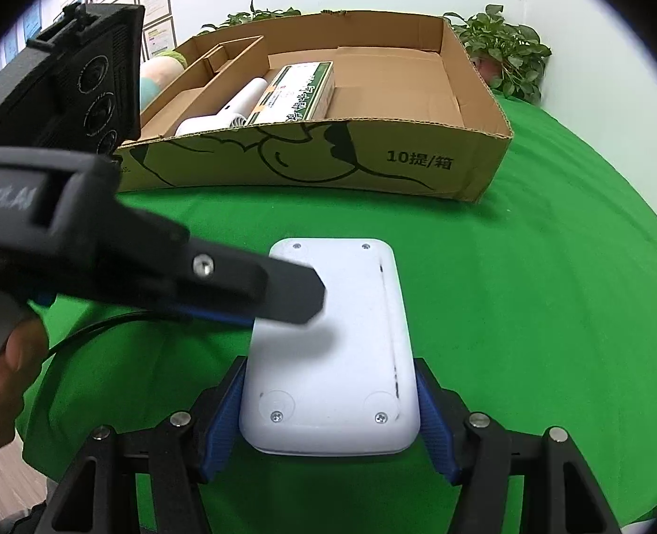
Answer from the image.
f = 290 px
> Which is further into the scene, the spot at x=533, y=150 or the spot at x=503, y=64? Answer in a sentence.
Of the spot at x=533, y=150 and the spot at x=503, y=64, the more remote from the camera is the spot at x=503, y=64.
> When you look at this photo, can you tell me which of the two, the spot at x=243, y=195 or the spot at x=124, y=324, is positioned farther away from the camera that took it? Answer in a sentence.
Of the spot at x=243, y=195 and the spot at x=124, y=324, the one with the larger depth is the spot at x=243, y=195.
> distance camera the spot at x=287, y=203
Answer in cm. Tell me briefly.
The depth of the spot at x=287, y=203 is 22.9cm.
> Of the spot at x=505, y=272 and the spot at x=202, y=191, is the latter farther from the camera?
Yes
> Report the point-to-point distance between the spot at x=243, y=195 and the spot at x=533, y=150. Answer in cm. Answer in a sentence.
The spot at x=243, y=195 and the spot at x=533, y=150 sit about 40.8cm from each other.
